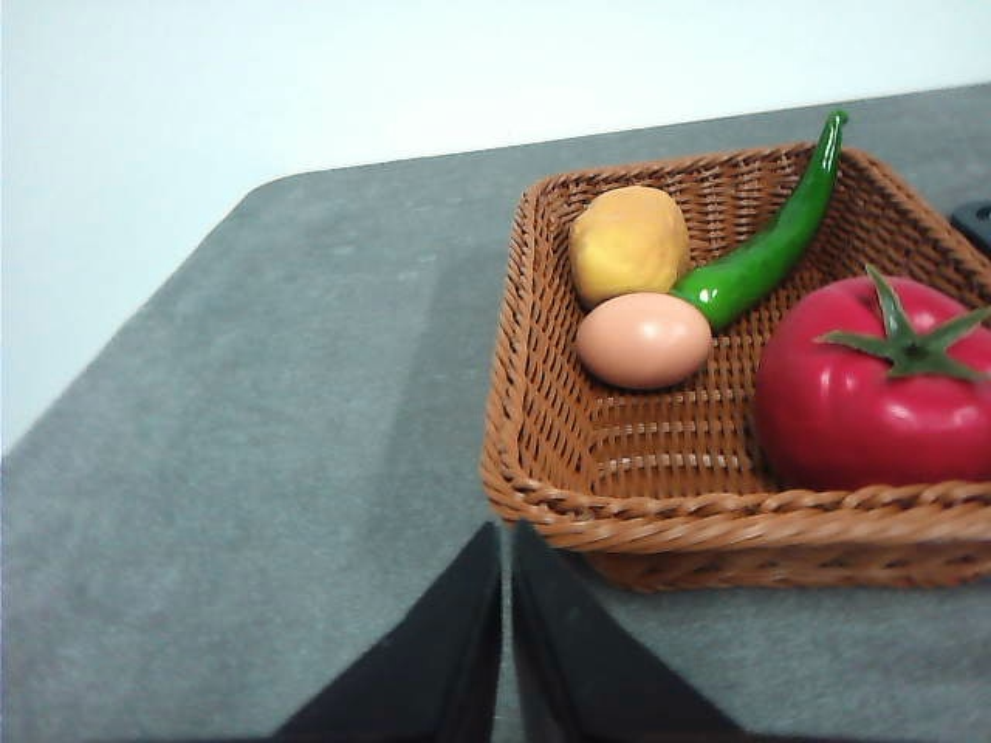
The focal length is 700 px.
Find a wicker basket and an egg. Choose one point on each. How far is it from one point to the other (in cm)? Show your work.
Wicker basket: at (652, 483), depth ≈ 27.7 cm
Egg: at (644, 339), depth ≈ 30.2 cm
Offset across the image ≈ 5.8 cm
Depth offset = 30.2 - 27.7 = 2.5 cm
Distance = √(offset across the image² + depth offset²) = √(5.8² + 2.5²) = 6.3 cm
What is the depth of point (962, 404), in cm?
20.6
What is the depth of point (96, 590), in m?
0.282
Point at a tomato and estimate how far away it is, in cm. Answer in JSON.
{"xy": [841, 424], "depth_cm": 21.5}
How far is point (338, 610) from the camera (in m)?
0.258
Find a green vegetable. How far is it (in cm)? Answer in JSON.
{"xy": [723, 287], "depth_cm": 34.3}
